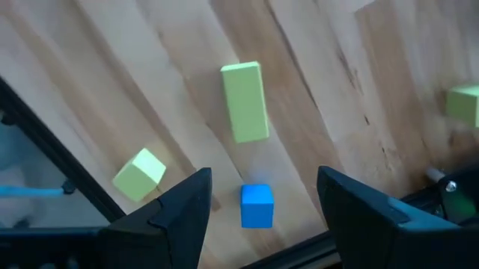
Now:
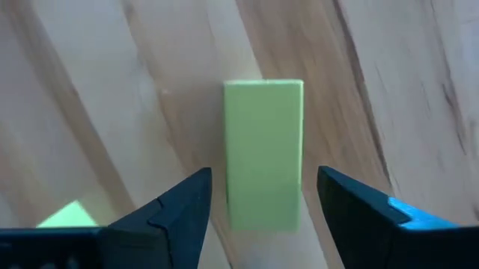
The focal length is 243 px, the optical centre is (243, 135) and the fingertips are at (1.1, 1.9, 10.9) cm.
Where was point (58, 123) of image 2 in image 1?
[128, 104]
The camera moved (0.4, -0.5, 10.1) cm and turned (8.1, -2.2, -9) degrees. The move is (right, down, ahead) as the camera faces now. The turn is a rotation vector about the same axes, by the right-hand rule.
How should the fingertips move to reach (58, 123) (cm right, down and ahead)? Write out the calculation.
In image 1: (128, 104)
Lens distortion: small
With the camera's turn undone = (128, 104) rotated by (-8.1, 2.2, 9) degrees = (144, 122)
Shift in x = 144 − 58 = 86 px
Pixels from centre = 144 − 243 = -99 px
Depth = (focal length × move right − pixels from centre × move ahead) ÷ shift = (243 × 0.4 − (-99) × 10.1) ÷ 86 = (97.2 − (-999.9)) ÷ 86 = 1097.1 ÷ 86 = 12.8 cm
Right of the camera = (x − centre x) × depth ÷ focal length = (58 − 243) × 12.8 ÷ 243 = -9.7 cm
Down from the camera = (y − centre y) × depth ÷ focal length = (123 − 135) × 12.8 ÷ 243 = -0.6 cm
From the fingertips = (right, down, depth) − fingertips = (-9.7, -0.6, 12.8) − (1.1, 1.9, 10.9) = (-10.8, -2.5, 1.9) cm
Between the fingers? no
